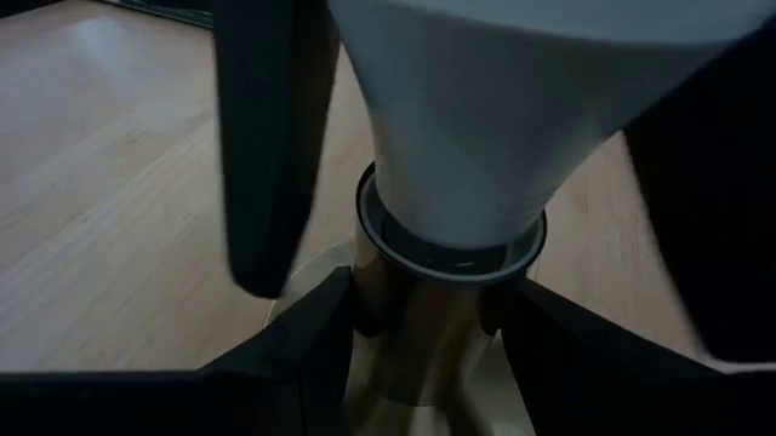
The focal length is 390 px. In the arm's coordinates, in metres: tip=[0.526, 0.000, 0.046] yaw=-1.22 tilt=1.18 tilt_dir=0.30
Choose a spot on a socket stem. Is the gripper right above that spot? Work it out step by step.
Socket stem: at (423, 351)
Going straight down, the gripper lands at: (402, 362)
Error right in the picture ≈ -0.003 m
Error up in the picture ≈ -0.019 m, after correcting for the viewing angle (in raw pixels, the point is above the landing spot)
Picture right, in the arm's axes = (cos(yaw), sin(yaw)) = (cos(-1.22), sin(-1.22)) = (0.344, -0.939)
Picture up, in the arm's axes = (-sin(yaw), cos(yaw)) = (0.939, 0.344)
Move = error right × picture right + error up × picture up = -0.003 × (0.344, -0.939) + (-0.019) × (0.939, 0.344) = (-0.019, -0.004) m
Target = tip + move = (0.526, 0.000) + (-0.019, -0.004) = (0.507, -0.004) m
Length of the move = √((-0.019)² + (-0.004)²) = 0.019 m
Lined up (within 0.02 m)? 0.019 < 0.02, so yes
